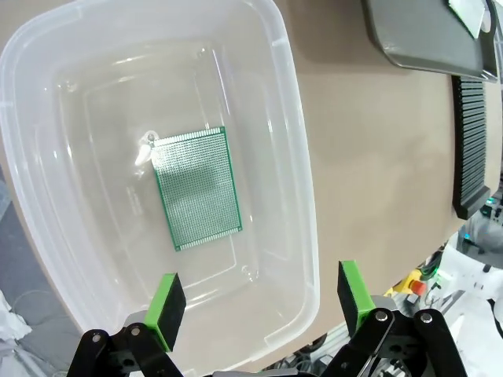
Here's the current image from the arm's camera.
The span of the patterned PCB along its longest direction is 121mm.
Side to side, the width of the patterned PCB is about 82mm.
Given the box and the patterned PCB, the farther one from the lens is the patterned PCB.
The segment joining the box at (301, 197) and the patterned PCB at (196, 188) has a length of 113mm.
